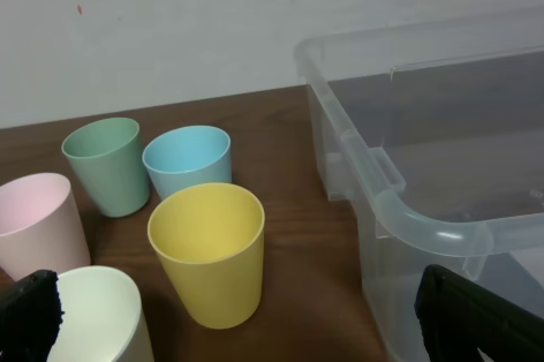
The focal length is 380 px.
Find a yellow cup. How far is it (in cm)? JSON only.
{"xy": [206, 223], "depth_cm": 28.5}
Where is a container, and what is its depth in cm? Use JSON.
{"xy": [452, 100], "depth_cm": 39.6}
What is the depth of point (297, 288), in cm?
28.6
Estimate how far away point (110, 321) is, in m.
0.226
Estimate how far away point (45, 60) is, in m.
0.566
